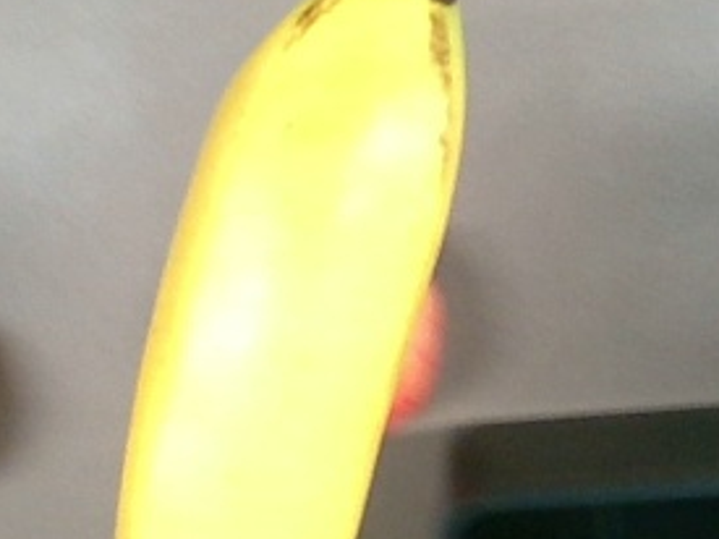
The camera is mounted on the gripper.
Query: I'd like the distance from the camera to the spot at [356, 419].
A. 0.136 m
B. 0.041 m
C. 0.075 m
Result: A
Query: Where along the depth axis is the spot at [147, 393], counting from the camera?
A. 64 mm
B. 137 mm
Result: B
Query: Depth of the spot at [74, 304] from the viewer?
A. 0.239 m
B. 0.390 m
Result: B
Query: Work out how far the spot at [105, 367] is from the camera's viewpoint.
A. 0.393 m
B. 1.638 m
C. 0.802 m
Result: A
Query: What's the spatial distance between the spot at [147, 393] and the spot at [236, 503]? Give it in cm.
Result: 1.9 cm
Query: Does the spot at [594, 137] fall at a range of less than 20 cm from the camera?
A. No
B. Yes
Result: A
